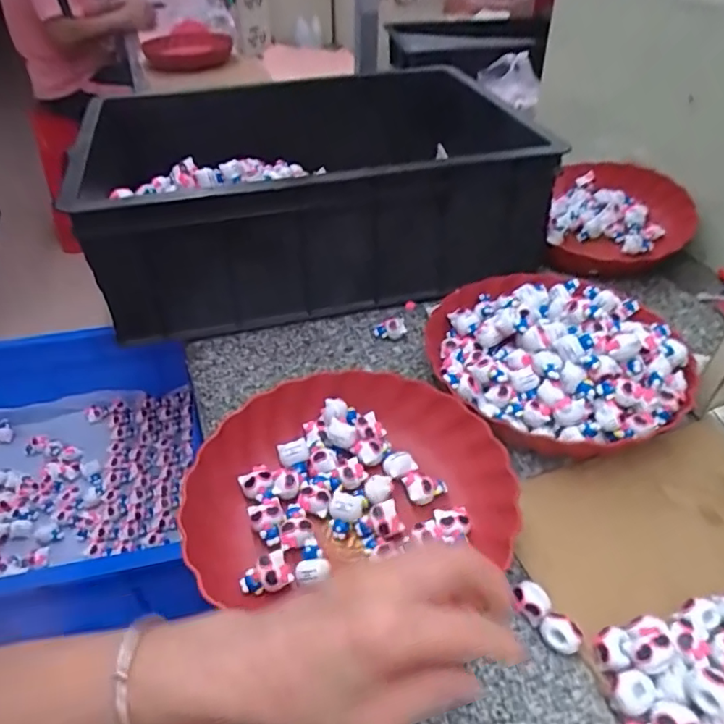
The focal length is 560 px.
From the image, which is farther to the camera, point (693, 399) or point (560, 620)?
point (693, 399)

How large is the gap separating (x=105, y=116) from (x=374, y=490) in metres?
0.657

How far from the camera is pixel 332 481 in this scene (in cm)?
46.2

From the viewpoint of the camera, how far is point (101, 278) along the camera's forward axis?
1.855 ft

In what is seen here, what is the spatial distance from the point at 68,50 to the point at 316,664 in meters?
2.582

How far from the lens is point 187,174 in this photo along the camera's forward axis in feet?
2.191

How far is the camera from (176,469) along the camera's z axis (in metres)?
0.787

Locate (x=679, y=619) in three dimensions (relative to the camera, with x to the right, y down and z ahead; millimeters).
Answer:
(209, 169, 367)

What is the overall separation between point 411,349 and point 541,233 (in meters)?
0.212

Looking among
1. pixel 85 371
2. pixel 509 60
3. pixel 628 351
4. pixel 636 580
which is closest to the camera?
pixel 636 580

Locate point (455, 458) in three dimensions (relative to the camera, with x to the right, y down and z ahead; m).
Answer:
(0.082, 0.085, 0.492)

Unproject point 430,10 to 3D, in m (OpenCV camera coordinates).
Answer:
(0.196, -1.007, 1.602)

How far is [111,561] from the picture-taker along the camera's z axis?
1.784 ft

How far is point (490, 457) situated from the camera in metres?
0.456

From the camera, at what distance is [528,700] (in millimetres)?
352

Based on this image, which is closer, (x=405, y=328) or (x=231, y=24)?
(x=405, y=328)

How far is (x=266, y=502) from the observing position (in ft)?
1.468

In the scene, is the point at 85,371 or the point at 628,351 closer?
the point at 628,351

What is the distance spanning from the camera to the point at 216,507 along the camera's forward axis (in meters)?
0.434

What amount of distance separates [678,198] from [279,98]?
557mm

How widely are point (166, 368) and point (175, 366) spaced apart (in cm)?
1.4

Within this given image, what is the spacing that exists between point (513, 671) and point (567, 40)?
0.886m

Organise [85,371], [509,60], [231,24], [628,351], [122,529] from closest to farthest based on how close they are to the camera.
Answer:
1. [628,351]
2. [122,529]
3. [85,371]
4. [509,60]
5. [231,24]
